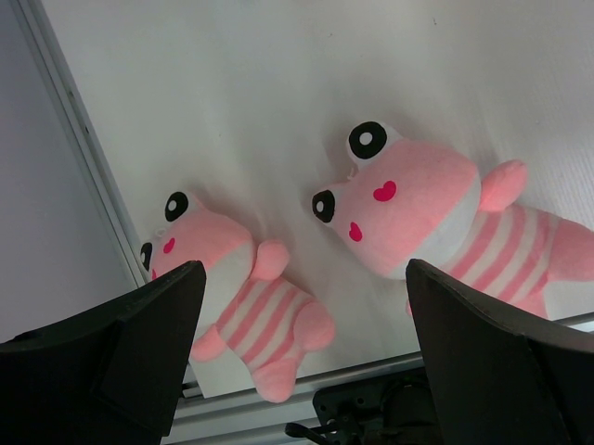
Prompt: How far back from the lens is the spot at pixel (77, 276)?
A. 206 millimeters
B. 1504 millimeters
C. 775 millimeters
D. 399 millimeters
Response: D

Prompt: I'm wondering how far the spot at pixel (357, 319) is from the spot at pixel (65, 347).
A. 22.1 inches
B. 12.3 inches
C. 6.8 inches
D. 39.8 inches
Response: B

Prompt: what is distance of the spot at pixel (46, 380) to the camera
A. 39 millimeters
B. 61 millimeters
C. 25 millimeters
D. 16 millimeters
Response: B

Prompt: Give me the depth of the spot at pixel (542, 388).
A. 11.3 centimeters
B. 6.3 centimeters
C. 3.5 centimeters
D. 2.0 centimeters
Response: B

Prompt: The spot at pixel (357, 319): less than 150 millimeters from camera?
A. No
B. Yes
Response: A

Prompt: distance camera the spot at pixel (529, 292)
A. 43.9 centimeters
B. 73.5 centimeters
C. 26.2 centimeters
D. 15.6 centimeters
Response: C

